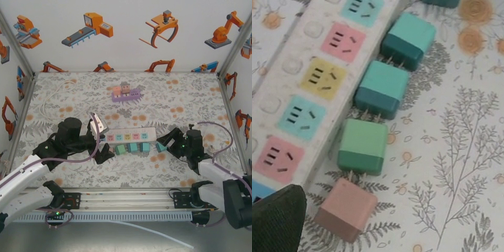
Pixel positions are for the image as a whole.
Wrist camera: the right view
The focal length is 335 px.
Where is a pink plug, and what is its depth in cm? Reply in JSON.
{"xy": [347, 209], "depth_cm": 28.8}
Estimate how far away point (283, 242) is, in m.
0.125
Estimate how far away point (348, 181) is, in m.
0.297
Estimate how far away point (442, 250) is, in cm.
31.3
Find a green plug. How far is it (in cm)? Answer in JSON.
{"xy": [363, 146], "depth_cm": 30.1}
